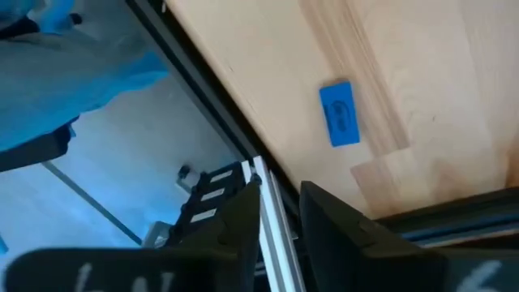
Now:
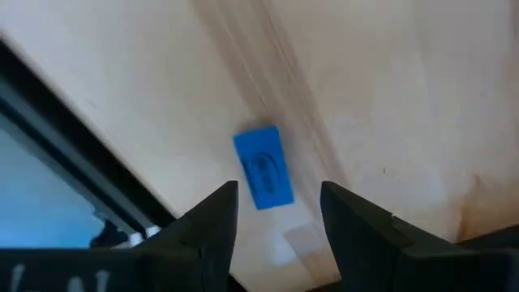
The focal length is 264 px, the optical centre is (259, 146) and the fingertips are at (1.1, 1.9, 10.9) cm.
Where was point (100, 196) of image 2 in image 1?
[227, 132]
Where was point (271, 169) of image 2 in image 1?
[344, 113]
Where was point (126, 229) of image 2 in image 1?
[240, 157]
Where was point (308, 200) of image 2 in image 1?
[370, 141]
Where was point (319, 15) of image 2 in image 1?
out of view
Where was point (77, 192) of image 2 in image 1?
[213, 128]
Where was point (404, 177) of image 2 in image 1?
[452, 124]
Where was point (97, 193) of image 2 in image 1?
[225, 129]
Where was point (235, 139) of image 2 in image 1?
[320, 91]
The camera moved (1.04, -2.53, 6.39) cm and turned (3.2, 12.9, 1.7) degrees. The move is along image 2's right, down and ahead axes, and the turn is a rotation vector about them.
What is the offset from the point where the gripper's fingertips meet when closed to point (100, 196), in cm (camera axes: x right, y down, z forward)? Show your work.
In image 1: (227, 132)
Lens distortion: small
Corrected for the turn = (227, 132) rotated by (-3.2, -12.9, -1.7) degrees = (164, 148)
Shift in x = 164 - 100 = 64 px
Pixels from centre = 164 - 259 = -95 px
Depth = (focal length * move right - pixels from centre * move ahead) / shift = (264 * 1.04 - (-95) * 6.39) / 64 = (274.56 - (-607.05)) / 64 = 881.61 / 64 = 13.8 cm
Right of the camera = (x - centre x) * depth / focal length = (100 - 259) * 13.8 / 264 = -8.3 cm
Down from the camera = (y - centre y) * depth / focal length = (196 - 146) * 13.8 / 264 = 2.6 cm
Offset = (right, down, depth) - fingertips = (-8.3, 2.6, 13.8) - (1.1, 1.9, 10.9) = (-9.4, 0.7, 2.9) cm
Between the fingers? no
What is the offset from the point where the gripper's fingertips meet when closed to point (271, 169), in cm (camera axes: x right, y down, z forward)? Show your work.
In image 1: (344, 113)
Lens distortion: small
Corrected for the turn = (344, 113) rotated by (-3.2, -12.9, -1.7) degrees = (281, 128)
Shift in y = 128 - 169 = -41 px
Pixels from centre = 128 - 146 = -18 px
Depth = (focal length * move down - pixels from centre * move ahead) / shift = (264 * (-2.53) - (-18) * 6.39) / (-41) = (-667.92 - (-115.02)) / (-41) = -552.9 / (-41) = 13.5 cm
Right of the camera = (x - centre x) * depth / focal length = (271 - 259) * 13.5 / 264 = 0.6 cm
Down from the camera = (y - centre y) * depth / focal length = (169 - 146) * 13.5 / 264 = 1.2 cm
Offset = (right, down, depth) - fingertips = (0.6, 1.2, 13.5) - (1.1, 1.9, 10.9) = (-0.5, -0.7, 2.6) cm
Between the fingers? no
